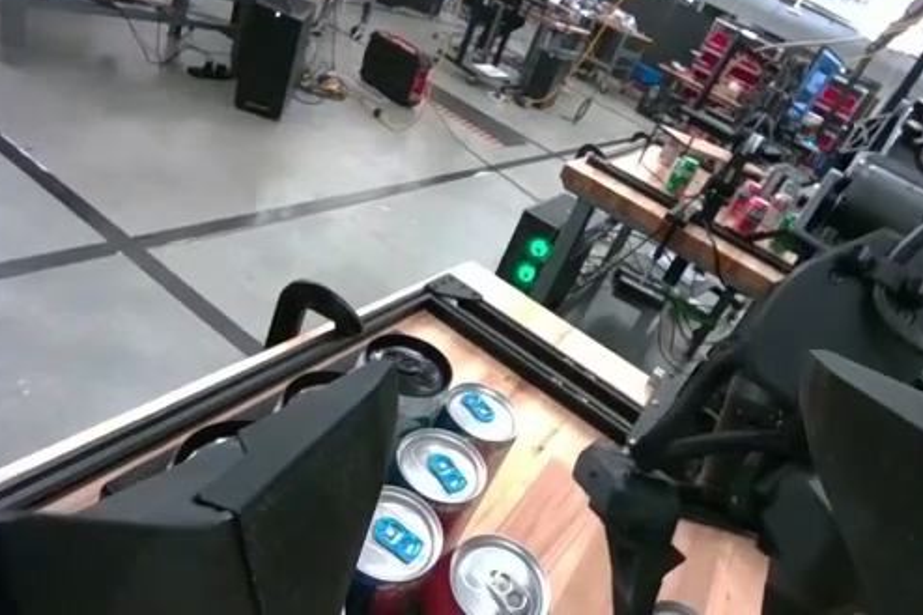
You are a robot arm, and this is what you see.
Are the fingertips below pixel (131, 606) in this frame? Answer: no
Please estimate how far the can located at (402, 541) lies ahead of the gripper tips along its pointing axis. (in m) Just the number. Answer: 0.131
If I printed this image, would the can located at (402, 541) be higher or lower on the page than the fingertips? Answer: lower
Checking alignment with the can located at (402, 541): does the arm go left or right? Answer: left
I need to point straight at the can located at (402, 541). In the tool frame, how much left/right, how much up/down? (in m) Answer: 0.071 left, 0.158 down
